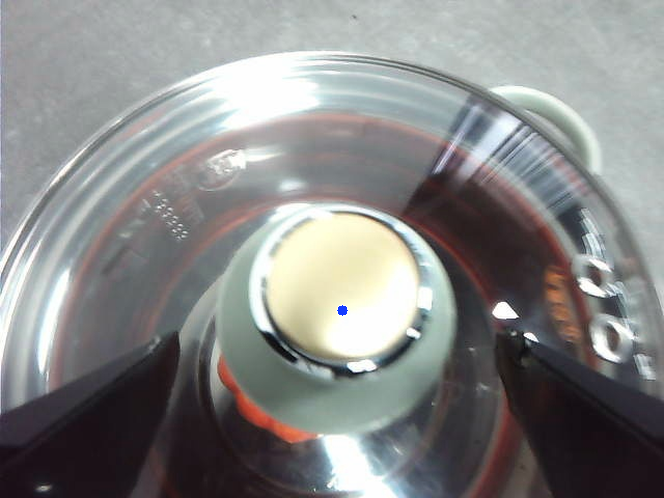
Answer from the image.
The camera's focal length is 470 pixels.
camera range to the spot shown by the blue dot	0.12 m.
